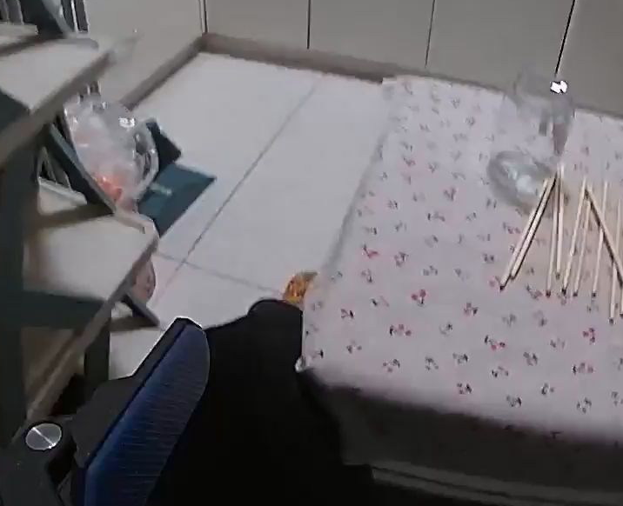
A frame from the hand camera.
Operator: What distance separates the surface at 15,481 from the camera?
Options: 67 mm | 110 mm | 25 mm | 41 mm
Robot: 67 mm
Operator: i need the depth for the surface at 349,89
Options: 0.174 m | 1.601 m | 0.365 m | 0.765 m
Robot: 1.601 m
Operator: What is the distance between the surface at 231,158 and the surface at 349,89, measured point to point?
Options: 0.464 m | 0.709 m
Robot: 0.464 m
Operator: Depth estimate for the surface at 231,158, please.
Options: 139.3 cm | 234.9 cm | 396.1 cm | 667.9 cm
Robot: 139.3 cm
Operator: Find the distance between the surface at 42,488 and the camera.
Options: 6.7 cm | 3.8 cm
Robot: 6.7 cm
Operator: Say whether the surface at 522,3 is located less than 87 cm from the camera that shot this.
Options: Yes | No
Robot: No
